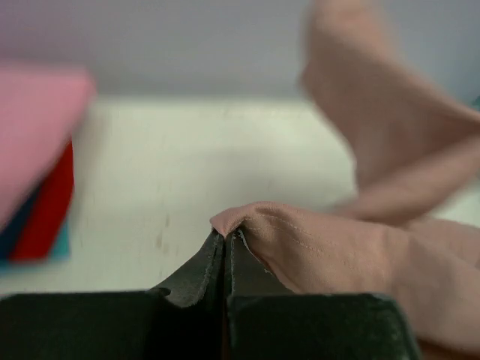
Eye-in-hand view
Compute the depth of the fabric at [34, 245] in camera coordinates.
Depth: 334 millimetres.
Give the true size of the fabric at [34, 245] along its longest axis.
Roughly 146 millimetres.
need width of the fabric at [34, 245]
36 millimetres or so.
